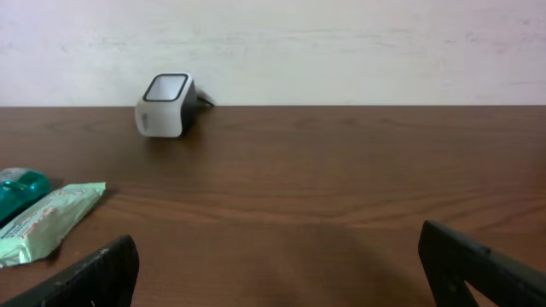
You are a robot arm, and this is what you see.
Q: Depth to the scanner, please.
A: Close to 18.5 in.
Q: Operator question: is the scanner on the right of the gripper?
A: no
